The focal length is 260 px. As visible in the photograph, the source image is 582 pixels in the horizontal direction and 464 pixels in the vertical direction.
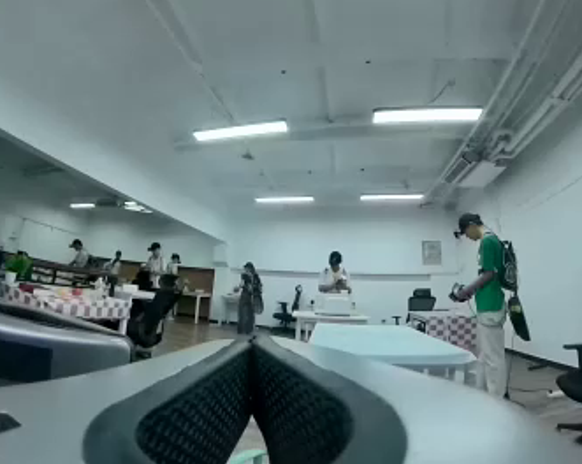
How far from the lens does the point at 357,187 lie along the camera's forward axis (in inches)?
212.31

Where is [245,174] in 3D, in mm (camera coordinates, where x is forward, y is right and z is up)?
(4953, -871, 1099)

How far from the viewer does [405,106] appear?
3.375 metres

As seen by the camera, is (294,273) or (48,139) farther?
(294,273)

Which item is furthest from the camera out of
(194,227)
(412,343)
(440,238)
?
(440,238)

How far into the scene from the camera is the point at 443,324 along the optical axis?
3.000m

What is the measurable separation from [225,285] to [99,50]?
519.6 centimetres

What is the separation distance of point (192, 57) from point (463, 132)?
390.8cm

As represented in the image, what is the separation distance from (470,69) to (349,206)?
3969mm

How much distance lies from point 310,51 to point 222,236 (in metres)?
4.520

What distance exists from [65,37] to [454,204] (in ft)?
25.381

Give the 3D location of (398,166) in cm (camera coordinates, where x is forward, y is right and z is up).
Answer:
(461.1, 195.7, 115.9)

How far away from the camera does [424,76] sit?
9.456 feet

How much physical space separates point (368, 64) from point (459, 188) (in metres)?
3.217

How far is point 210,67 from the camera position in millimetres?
2780

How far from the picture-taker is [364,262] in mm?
5974

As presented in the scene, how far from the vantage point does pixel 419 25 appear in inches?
88.11

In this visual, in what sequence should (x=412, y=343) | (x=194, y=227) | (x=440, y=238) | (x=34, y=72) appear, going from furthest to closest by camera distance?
(x=440, y=238) > (x=194, y=227) > (x=34, y=72) > (x=412, y=343)

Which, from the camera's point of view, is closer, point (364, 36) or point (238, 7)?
point (238, 7)

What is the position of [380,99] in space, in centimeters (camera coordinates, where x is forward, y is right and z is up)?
(332.0, 126.4, 177.9)

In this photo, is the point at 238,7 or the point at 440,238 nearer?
the point at 238,7

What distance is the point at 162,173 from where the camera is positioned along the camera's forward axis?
4.326m

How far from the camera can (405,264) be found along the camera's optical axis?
5825 mm
